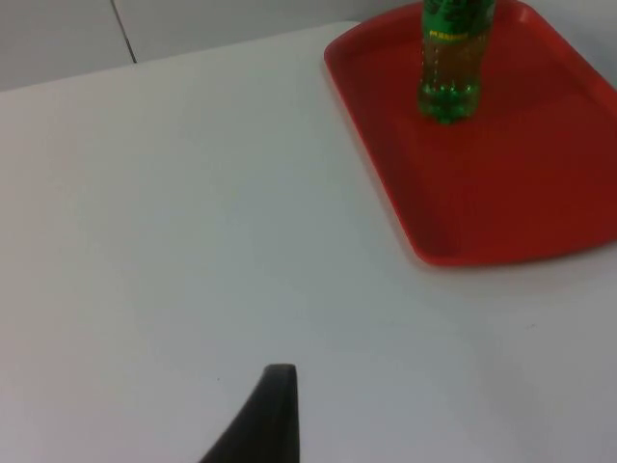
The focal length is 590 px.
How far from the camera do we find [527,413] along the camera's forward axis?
0.407 m

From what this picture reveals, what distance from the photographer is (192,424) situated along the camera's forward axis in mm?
426

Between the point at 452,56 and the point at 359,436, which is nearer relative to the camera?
the point at 359,436

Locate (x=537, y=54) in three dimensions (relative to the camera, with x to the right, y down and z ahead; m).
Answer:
(0.250, -0.208, 0.662)

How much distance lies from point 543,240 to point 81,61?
0.553 metres

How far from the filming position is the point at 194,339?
47.1 centimetres

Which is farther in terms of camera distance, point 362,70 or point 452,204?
point 362,70

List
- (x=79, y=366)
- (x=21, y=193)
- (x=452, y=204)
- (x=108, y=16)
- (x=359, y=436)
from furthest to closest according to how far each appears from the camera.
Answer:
(x=108, y=16) → (x=21, y=193) → (x=452, y=204) → (x=79, y=366) → (x=359, y=436)

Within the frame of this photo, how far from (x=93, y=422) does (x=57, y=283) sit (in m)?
0.144

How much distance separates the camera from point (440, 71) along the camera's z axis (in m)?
0.559

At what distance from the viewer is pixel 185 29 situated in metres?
0.704

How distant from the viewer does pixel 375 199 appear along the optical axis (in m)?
0.549

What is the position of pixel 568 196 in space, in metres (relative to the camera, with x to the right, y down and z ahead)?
(0.226, -0.040, 0.525)

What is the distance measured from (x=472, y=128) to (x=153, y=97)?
0.358m

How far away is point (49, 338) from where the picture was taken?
484 millimetres

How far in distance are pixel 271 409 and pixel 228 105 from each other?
600 mm

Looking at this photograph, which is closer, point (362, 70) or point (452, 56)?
point (452, 56)

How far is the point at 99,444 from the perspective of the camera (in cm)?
42.3

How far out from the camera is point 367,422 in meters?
0.414

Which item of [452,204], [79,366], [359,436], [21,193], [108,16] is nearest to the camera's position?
[359,436]

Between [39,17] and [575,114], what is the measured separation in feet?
1.890

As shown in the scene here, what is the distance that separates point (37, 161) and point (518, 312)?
500mm

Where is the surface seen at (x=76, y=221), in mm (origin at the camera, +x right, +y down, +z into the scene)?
(-224, -20, 566)
